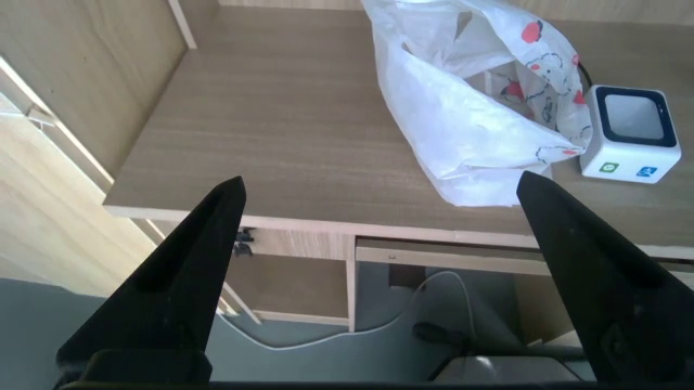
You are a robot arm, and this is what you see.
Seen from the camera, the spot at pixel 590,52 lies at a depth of 64 cm.
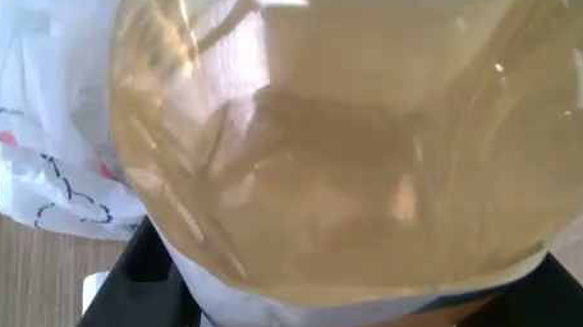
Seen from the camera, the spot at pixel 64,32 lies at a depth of 30 cm.
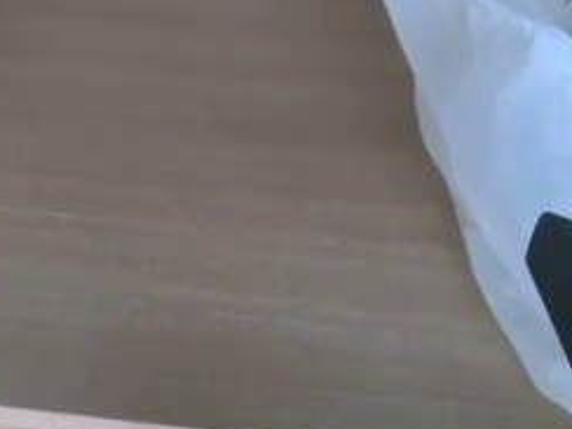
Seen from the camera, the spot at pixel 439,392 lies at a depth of 43 cm.
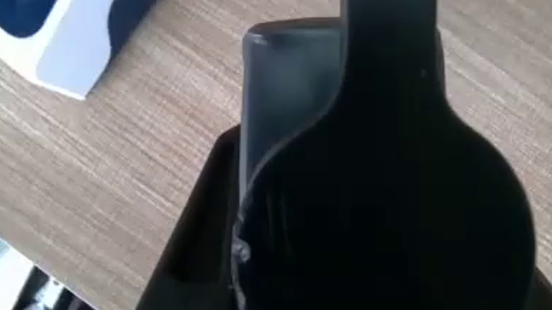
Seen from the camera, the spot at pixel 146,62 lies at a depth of 22 cm.
